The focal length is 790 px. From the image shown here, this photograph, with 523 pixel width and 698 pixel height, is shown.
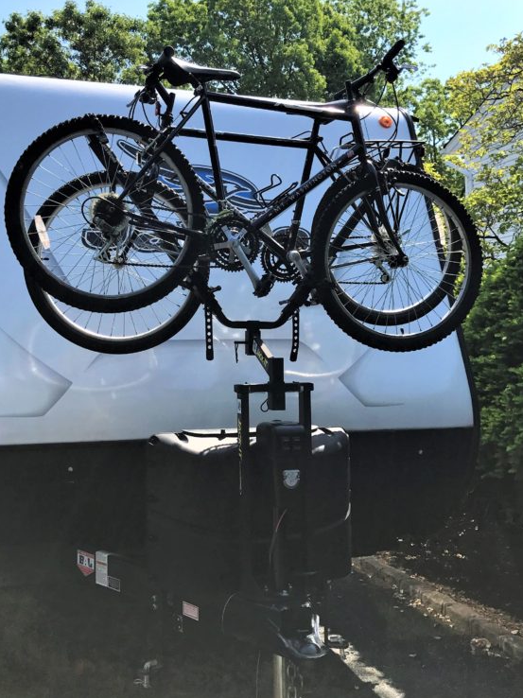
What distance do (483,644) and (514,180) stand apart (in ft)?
19.4

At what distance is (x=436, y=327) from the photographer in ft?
10.4

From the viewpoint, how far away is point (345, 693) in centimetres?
403

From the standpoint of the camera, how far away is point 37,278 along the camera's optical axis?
8.78ft

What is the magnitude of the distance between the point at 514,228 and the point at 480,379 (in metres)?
5.09

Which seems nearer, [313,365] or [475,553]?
[313,365]

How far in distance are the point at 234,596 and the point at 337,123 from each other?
88.5 inches

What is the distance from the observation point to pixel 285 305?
3.23 meters

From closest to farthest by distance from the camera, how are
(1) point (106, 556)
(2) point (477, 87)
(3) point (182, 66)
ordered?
(3) point (182, 66) → (1) point (106, 556) → (2) point (477, 87)

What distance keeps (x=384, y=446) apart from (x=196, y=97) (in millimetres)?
1839

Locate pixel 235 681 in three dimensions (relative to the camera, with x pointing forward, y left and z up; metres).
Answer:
(4.14, 0.13, -1.70)

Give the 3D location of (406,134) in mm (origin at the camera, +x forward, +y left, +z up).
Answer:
(4047, -748, 1109)

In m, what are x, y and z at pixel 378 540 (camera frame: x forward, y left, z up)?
(3.75, -0.54, -0.89)

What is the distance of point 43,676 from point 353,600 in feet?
6.55

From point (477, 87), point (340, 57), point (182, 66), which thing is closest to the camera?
point (182, 66)

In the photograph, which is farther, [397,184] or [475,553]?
[475,553]

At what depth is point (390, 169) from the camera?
3030 millimetres

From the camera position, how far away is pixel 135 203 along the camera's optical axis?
8.99ft

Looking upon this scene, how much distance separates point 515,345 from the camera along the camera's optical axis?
4.85 metres

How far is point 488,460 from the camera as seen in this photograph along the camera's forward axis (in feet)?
16.1

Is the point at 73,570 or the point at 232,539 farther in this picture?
the point at 73,570

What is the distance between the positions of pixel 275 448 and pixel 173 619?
0.95m

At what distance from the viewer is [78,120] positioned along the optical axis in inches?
105
